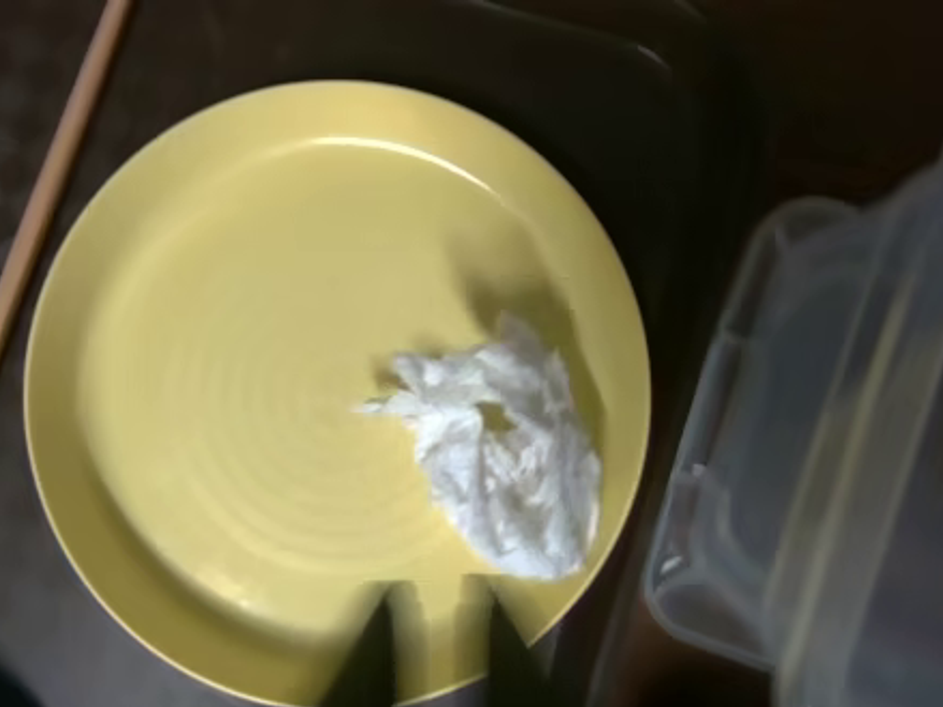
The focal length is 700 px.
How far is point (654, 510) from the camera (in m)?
0.214
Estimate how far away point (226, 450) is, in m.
0.227
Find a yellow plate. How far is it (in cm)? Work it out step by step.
Position in the image: (318, 235)
Endpoints: (320, 82), (350, 622)
Size in the image = √((350 − 320)² + (622 − 82)²) = 541 px
True size ≈ 16.9 cm
Distance from the camera = focal length × true size ÷ size in the image = 700 × 16.9 ÷ 541 = 21.9 cm
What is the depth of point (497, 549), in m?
0.202
